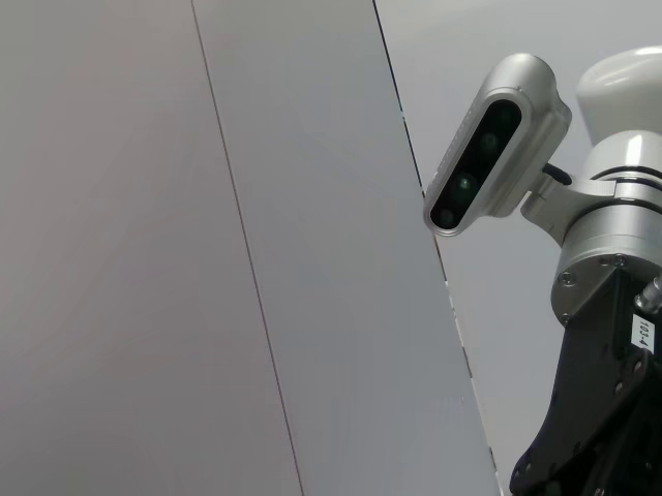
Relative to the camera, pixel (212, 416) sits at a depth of 49.7 centimeters.
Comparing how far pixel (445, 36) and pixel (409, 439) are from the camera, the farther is pixel (445, 36).
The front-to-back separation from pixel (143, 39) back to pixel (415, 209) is 36.3 centimeters.
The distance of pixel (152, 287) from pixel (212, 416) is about 11.2 centimeters.
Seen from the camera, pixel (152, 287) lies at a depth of 47.9 centimeters.
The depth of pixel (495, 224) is 88.3 centimeters.
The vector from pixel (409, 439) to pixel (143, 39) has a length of 51.0 centimeters.
